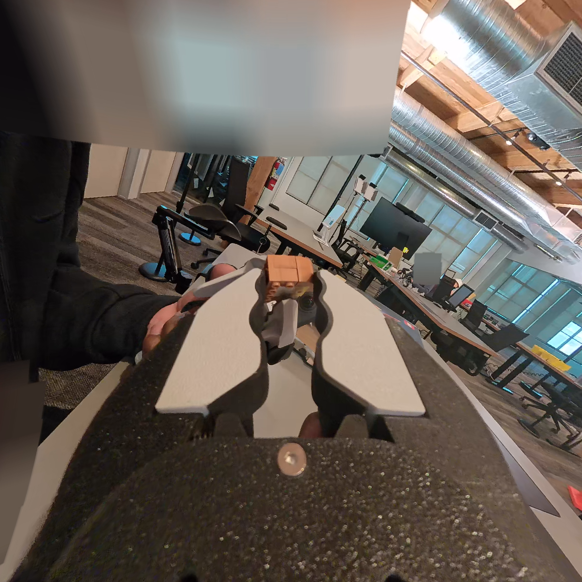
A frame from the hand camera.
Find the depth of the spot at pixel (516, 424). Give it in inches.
Approximately 118.0 in.
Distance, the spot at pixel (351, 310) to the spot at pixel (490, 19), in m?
Roughly 2.930 m.
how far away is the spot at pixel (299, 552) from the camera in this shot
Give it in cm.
Approximately 3.9 cm.
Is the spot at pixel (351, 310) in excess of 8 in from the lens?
No
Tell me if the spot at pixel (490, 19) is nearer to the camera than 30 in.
No
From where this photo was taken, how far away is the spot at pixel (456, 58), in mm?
2067 mm or so.
